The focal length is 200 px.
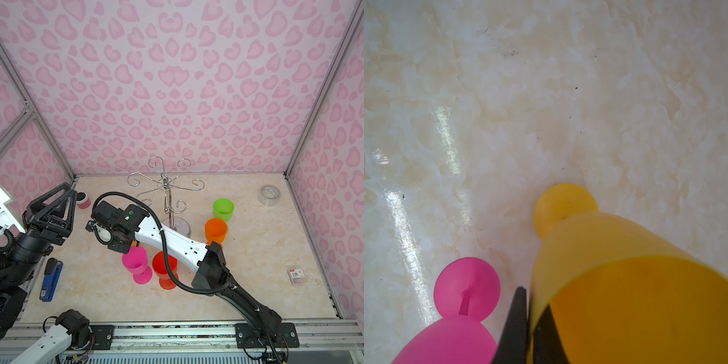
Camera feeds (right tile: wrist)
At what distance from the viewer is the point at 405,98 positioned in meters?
0.21

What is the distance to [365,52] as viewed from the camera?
0.20 metres

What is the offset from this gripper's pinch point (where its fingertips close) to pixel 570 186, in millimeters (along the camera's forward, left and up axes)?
(151, -37, 46)

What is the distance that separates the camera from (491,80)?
233 millimetres

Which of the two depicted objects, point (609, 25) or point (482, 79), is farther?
point (609, 25)

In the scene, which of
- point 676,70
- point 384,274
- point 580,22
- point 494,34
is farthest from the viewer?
point 676,70

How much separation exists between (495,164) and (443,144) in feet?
0.20

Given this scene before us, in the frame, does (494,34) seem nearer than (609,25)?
Yes

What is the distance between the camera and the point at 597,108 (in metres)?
0.27

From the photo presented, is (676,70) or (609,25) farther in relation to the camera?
(676,70)

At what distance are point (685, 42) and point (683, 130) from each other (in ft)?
0.37

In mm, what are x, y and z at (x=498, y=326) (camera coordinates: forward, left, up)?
(241, 58, -164)

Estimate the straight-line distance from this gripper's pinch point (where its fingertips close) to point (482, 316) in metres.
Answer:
0.18

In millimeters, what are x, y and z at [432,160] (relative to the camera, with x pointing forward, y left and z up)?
(217, 128, 22)

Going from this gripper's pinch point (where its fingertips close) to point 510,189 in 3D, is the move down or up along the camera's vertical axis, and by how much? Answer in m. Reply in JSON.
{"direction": "up", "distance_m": 0.043}

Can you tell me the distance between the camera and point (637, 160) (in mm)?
287

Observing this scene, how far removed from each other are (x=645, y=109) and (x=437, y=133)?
0.27 m

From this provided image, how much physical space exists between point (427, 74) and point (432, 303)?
24.0 centimetres

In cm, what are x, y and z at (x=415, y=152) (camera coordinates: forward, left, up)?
(21.2, 14.4, 3.0)

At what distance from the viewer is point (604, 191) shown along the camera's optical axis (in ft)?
0.90

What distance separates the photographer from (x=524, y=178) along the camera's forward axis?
9.68 inches

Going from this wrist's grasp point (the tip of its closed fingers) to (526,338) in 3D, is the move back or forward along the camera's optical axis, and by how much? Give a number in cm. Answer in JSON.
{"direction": "back", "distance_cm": 2.7}

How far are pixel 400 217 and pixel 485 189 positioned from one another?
3.79 inches

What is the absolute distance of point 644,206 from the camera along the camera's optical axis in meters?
0.29

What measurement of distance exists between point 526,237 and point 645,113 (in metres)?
0.22

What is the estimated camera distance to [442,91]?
0.22 meters

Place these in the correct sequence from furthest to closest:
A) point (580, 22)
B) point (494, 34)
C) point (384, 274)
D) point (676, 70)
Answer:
point (676, 70), point (580, 22), point (494, 34), point (384, 274)
